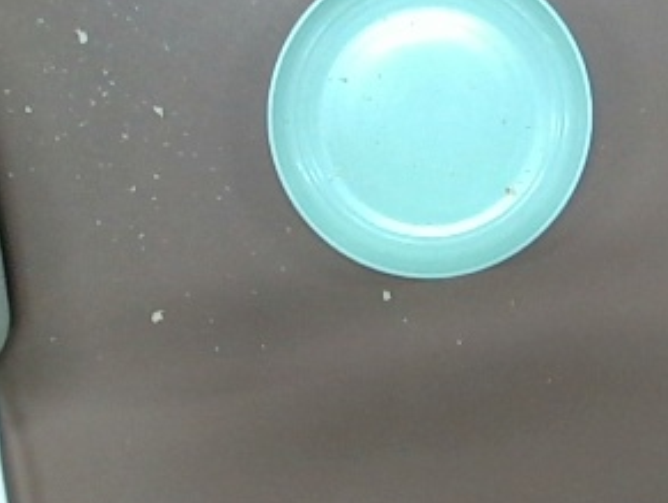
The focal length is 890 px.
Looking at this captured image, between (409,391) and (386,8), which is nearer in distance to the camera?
(386,8)

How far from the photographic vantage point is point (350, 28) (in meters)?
0.544

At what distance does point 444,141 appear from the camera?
1.828 feet

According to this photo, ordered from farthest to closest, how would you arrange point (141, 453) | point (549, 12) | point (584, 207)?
1. point (141, 453)
2. point (584, 207)
3. point (549, 12)

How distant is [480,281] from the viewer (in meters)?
0.578

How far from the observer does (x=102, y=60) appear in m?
0.566

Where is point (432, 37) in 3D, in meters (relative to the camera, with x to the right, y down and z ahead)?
(0.062, -0.133, 0.543)

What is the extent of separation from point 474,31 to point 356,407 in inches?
10.16

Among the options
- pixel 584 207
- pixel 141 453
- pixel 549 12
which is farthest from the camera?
pixel 141 453

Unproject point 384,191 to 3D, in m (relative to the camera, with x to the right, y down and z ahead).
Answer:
(0.033, -0.038, 0.567)

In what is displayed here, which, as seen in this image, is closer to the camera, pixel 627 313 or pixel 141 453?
pixel 627 313

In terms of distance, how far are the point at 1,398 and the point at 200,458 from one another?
13.8cm

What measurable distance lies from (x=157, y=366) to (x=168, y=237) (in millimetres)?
87

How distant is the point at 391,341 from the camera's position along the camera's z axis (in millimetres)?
591

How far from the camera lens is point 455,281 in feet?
1.902

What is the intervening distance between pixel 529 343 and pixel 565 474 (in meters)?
0.097

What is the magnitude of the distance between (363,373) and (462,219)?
123 millimetres

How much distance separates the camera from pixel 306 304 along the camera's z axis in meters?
0.590

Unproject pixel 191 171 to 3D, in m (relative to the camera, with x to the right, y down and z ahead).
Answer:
(-0.090, -0.052, 0.577)

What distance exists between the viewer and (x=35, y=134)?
57.8 centimetres

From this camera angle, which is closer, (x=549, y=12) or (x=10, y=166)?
(x=549, y=12)

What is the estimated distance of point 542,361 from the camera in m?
0.586

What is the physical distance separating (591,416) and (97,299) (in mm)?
337
